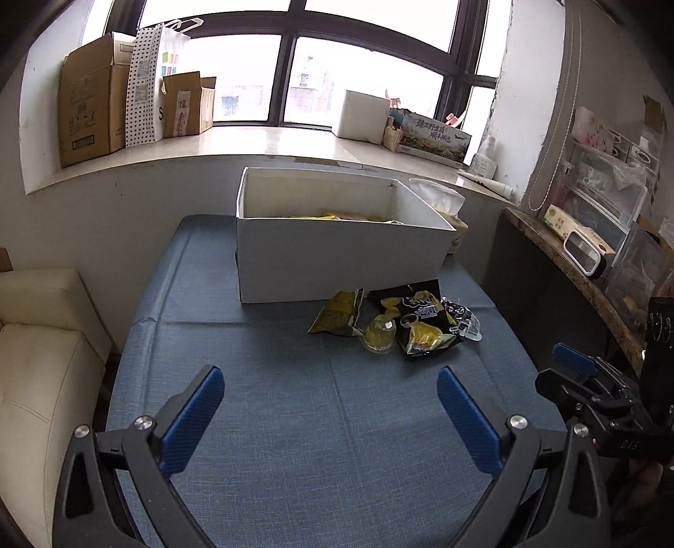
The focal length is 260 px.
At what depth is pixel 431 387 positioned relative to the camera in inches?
10.77

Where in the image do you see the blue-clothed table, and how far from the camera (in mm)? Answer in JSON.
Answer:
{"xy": [294, 421], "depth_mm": 221}

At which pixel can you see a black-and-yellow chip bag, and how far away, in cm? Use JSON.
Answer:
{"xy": [421, 324], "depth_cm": 30.8}

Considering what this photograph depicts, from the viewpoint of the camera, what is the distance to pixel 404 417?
24.0cm

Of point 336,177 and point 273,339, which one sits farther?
point 336,177

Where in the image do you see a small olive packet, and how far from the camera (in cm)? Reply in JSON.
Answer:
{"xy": [337, 318], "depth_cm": 29.3}

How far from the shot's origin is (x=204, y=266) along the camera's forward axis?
1.190 ft

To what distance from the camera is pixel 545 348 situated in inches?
38.99

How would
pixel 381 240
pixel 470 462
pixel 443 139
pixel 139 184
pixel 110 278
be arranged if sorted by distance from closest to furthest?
pixel 470 462 → pixel 381 240 → pixel 139 184 → pixel 110 278 → pixel 443 139

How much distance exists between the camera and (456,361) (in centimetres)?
30.7

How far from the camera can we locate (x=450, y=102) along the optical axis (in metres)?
0.84

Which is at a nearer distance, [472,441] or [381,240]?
[472,441]

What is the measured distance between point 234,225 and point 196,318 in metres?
0.24

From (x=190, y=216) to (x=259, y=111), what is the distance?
2.097 feet

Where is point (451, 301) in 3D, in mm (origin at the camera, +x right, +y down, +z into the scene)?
(200, 15, 404)

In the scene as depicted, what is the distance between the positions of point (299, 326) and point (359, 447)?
15.8cm

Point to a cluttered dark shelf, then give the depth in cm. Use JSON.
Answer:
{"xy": [545, 237], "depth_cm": 50.9}

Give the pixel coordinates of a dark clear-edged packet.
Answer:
(463, 322)

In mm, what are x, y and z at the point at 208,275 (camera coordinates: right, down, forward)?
(-183, -24, 349)

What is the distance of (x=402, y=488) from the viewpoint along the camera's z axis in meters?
0.18

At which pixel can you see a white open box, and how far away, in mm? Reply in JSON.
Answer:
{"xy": [337, 252], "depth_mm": 302}

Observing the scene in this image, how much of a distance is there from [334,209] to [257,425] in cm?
39.6

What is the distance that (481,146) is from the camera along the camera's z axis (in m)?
0.70
